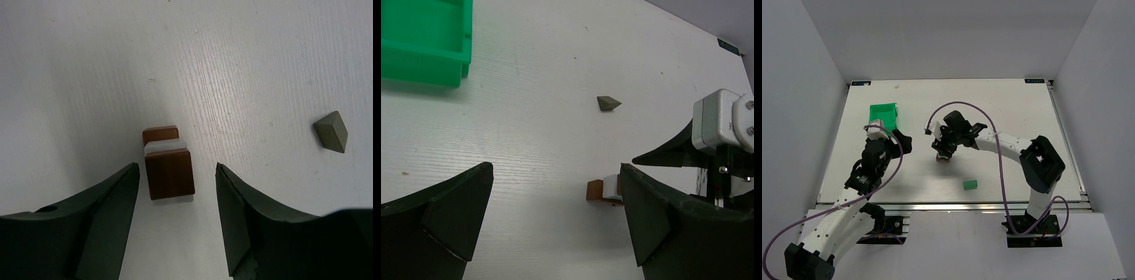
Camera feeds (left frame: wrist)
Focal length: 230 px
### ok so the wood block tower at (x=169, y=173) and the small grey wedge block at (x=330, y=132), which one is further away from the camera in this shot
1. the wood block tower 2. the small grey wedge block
2

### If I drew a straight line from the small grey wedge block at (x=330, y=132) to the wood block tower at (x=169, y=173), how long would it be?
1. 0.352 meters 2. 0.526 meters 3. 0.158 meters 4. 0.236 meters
3

